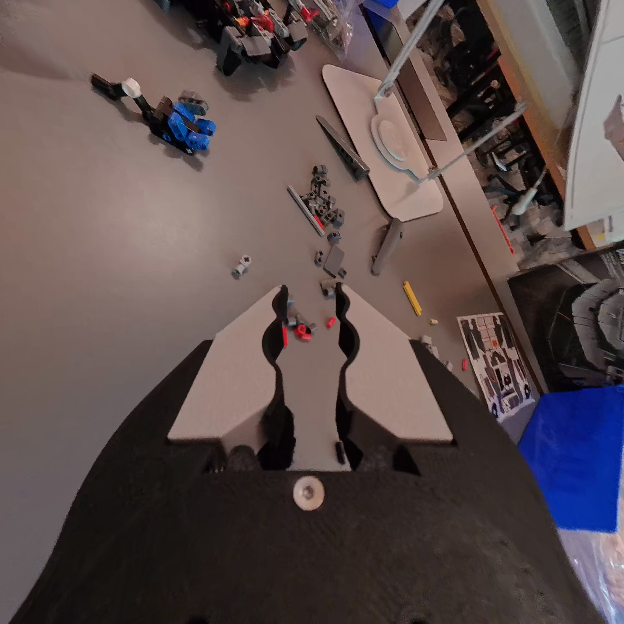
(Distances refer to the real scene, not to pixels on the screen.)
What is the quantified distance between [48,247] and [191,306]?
79 mm

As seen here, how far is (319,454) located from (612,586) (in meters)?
0.339

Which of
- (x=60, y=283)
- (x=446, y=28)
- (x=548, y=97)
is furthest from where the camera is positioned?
(x=446, y=28)

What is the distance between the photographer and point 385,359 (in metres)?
0.086

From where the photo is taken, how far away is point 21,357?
5.11 inches

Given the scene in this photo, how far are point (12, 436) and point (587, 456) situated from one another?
19.51 inches

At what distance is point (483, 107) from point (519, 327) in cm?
387.0

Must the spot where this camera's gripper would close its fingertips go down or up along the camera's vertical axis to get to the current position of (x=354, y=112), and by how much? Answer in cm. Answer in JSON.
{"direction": "up", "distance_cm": 25.2}

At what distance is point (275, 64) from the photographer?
10.45 inches

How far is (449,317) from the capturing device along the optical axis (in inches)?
14.07

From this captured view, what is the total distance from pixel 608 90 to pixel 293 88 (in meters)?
0.283

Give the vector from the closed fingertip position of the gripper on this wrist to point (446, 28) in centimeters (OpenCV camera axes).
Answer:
(169.5, -357.2, 315.9)

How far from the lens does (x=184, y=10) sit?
240 millimetres

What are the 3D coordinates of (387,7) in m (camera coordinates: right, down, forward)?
(0.151, -0.605, 0.521)

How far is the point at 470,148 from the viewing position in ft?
1.073

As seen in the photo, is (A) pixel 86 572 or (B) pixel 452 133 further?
(B) pixel 452 133

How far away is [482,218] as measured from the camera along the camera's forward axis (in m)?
0.519

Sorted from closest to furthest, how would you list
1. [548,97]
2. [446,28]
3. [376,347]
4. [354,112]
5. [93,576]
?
[93,576]
[376,347]
[548,97]
[354,112]
[446,28]

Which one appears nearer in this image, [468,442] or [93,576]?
[93,576]

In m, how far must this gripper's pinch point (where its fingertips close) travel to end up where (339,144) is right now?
0.242

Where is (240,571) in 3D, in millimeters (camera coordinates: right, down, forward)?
(-11, 40, 40)

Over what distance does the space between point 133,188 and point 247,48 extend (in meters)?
0.169

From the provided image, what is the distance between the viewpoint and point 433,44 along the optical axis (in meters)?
3.179

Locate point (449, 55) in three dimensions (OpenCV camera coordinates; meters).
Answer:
(1.706, -3.176, 3.245)

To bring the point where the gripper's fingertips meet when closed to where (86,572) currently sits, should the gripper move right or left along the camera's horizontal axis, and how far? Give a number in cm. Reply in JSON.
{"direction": "left", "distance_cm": 3.5}

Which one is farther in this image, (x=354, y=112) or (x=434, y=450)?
(x=354, y=112)

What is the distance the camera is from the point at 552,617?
0.037 meters
